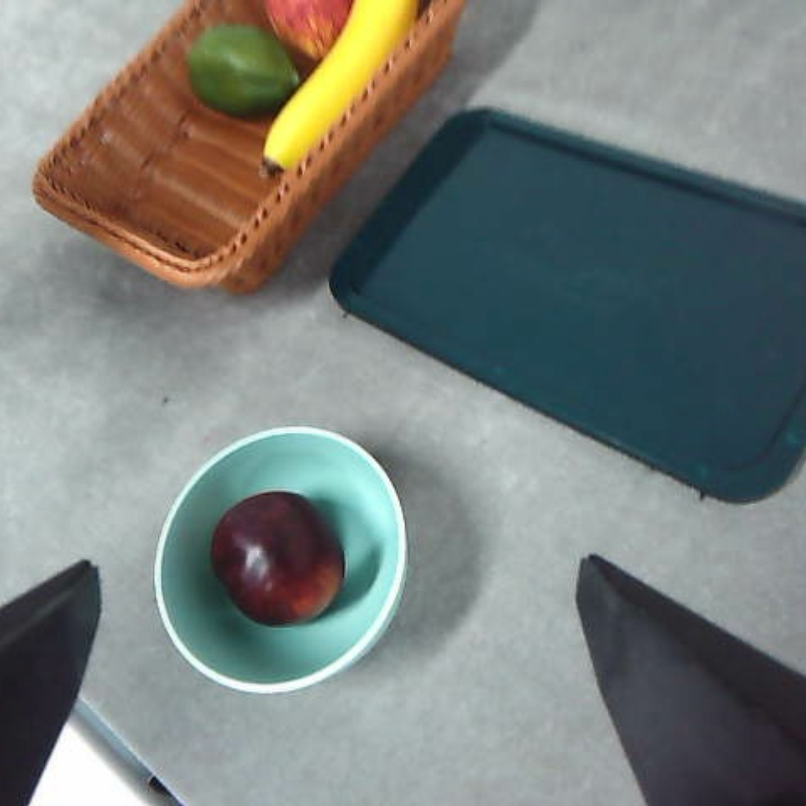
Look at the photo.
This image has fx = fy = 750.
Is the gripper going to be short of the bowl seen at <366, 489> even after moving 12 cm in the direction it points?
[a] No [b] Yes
b

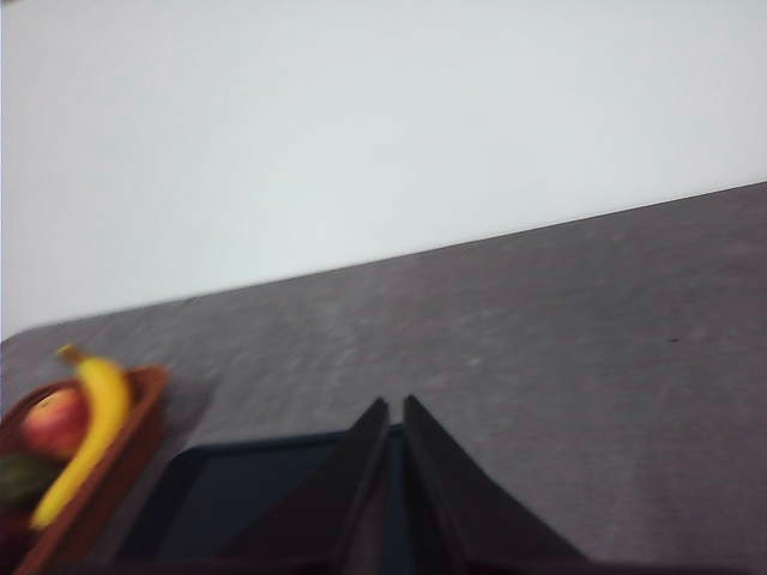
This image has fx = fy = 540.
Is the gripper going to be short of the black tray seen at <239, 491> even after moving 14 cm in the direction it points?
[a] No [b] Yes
b

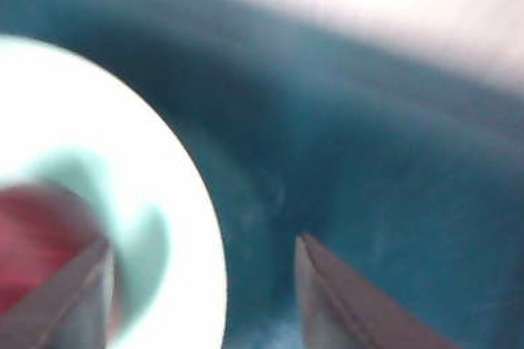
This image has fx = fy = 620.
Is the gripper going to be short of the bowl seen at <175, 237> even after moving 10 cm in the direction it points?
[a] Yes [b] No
b

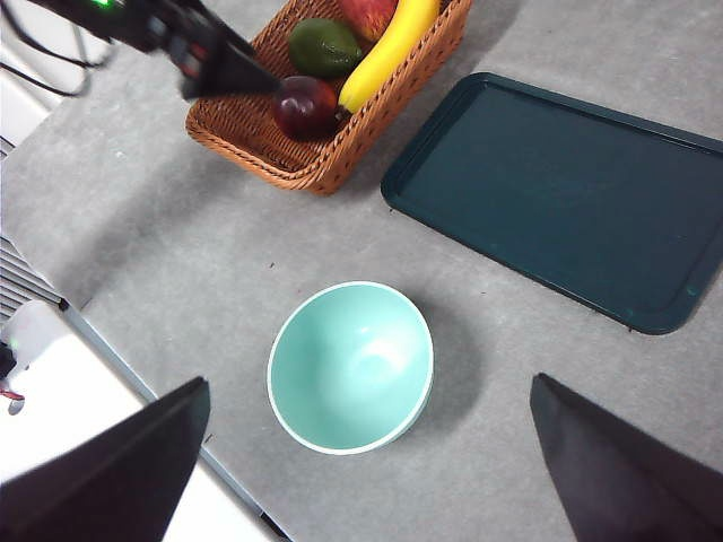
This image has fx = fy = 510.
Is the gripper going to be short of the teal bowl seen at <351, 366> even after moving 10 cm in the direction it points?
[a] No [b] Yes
b

